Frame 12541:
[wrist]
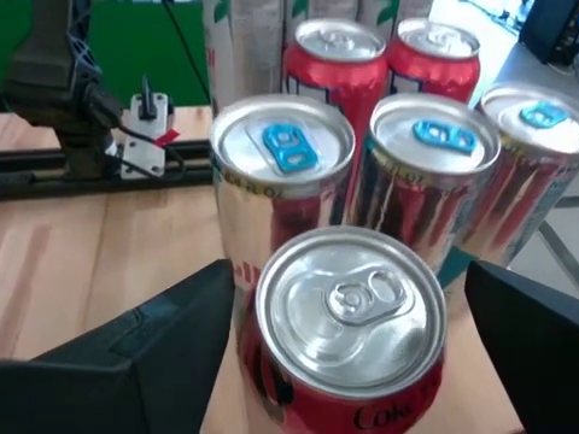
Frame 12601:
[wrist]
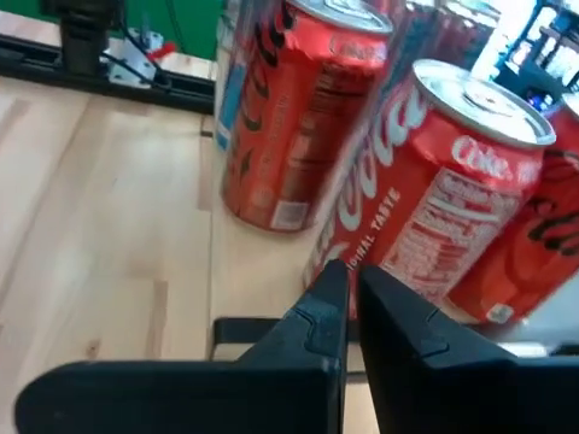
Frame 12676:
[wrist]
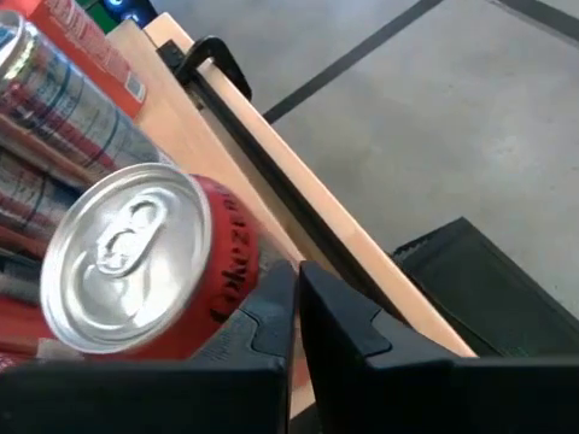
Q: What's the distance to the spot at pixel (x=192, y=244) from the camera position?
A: about 11.1 cm
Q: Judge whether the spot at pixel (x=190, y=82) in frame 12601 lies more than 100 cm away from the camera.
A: nope
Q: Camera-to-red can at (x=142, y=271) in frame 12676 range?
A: about 11.0 cm
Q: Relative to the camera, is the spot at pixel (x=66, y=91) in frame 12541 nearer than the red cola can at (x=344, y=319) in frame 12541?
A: nope
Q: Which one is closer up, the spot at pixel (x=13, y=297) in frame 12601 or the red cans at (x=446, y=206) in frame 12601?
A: the red cans at (x=446, y=206) in frame 12601
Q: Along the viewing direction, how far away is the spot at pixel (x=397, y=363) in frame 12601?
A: about 6.8 cm
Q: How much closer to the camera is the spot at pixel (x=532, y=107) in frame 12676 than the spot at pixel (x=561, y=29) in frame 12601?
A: 172.7 cm
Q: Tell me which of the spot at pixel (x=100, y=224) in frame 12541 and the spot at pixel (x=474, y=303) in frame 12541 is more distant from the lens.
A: the spot at pixel (x=100, y=224) in frame 12541
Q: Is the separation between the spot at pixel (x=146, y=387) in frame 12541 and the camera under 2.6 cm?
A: nope
